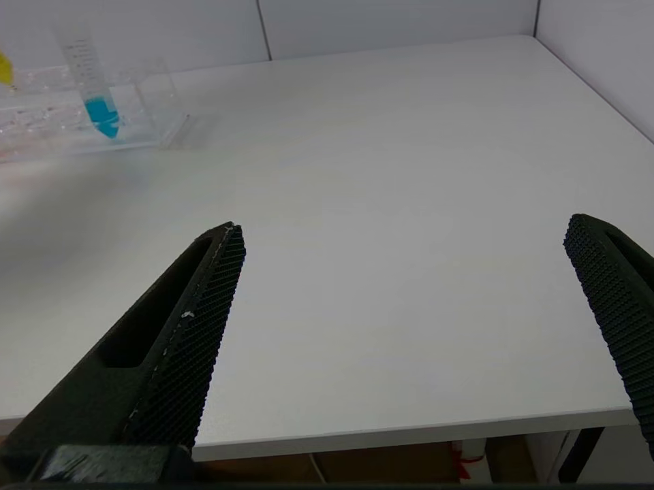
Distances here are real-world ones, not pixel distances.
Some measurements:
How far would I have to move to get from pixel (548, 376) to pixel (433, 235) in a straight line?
Best guess: 5.8 inches.

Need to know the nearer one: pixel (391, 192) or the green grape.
I'd need a view that shows the green grape, and this one doesn't.

